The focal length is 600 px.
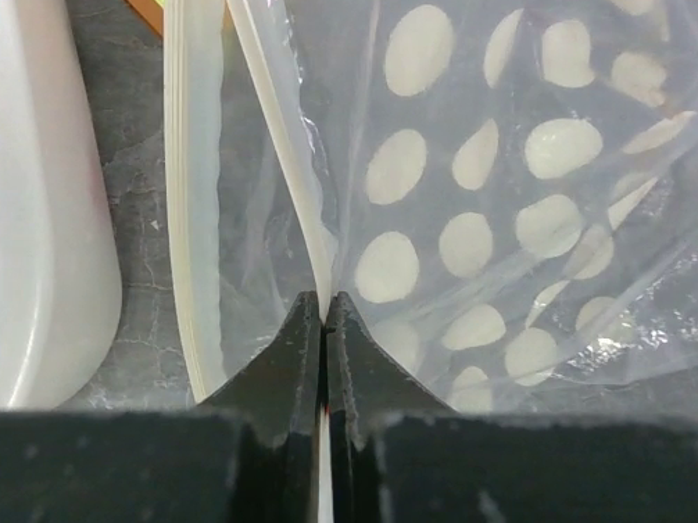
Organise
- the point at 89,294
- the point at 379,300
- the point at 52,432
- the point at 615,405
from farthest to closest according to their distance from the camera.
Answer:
the point at 615,405 → the point at 379,300 → the point at 89,294 → the point at 52,432

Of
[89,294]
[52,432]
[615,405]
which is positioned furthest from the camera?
[615,405]

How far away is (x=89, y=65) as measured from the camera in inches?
12.42

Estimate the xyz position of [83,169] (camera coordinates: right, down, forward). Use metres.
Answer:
(-0.090, -0.031, 0.200)

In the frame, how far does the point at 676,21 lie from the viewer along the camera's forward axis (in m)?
0.305

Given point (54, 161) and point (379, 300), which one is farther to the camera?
point (379, 300)

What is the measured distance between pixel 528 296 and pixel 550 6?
5.70 inches

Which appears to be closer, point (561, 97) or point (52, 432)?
point (52, 432)

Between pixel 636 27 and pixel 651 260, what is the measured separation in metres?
0.118

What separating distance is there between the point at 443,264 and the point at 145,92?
0.182m

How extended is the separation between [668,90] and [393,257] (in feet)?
0.545

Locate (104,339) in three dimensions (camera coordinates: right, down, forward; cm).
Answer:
(-10.2, 3.2, 24.8)

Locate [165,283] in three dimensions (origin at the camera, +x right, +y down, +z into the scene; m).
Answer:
(-0.095, 0.011, 0.309)

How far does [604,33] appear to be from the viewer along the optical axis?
30.0 cm

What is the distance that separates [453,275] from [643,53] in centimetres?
15.0

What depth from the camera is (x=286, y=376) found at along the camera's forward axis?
0.093 meters

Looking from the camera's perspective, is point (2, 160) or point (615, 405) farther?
point (615, 405)

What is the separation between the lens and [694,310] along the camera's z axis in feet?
1.011

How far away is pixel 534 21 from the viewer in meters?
0.295

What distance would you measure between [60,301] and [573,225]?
23.3 centimetres

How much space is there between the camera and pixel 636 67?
302 mm

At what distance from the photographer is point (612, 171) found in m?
0.299

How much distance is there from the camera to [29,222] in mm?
162
